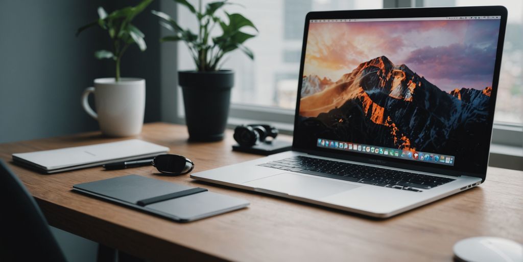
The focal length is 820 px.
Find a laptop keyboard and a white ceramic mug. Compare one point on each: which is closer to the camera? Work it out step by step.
Laptop keyboard: pixel (358, 173), depth: about 104.7 cm
White ceramic mug: pixel (117, 105), depth: about 138.1 cm
Comparison: 104.7 < 138.1
Closer: laptop keyboard
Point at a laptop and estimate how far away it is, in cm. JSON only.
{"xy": [387, 111], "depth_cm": 110.0}
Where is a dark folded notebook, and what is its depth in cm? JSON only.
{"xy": [162, 198], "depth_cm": 94.0}
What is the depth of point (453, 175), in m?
1.032
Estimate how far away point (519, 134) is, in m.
1.248
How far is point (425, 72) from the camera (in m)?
1.070
